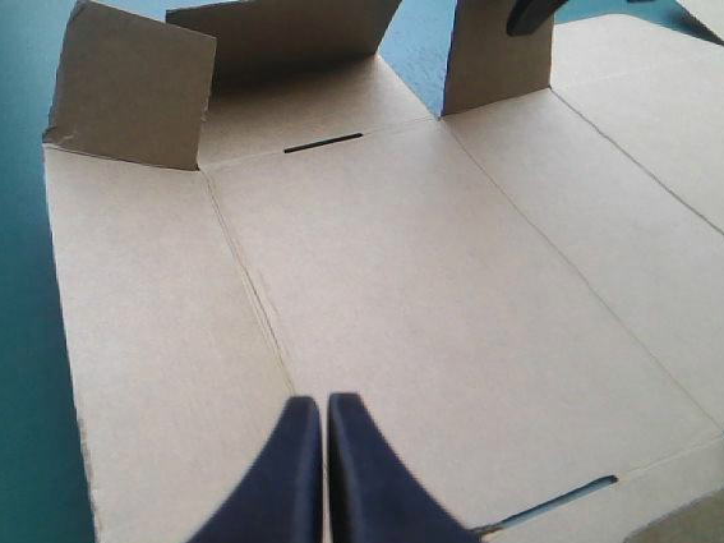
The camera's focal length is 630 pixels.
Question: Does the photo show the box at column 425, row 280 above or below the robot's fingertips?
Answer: above

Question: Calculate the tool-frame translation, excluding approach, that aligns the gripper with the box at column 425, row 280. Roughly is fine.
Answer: 6 centimeters to the right, 6 centimeters down

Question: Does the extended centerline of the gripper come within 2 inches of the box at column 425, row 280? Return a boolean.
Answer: false

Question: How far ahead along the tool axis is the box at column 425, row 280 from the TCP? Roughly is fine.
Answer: about 24 centimeters

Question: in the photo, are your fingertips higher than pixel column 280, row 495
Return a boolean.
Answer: true

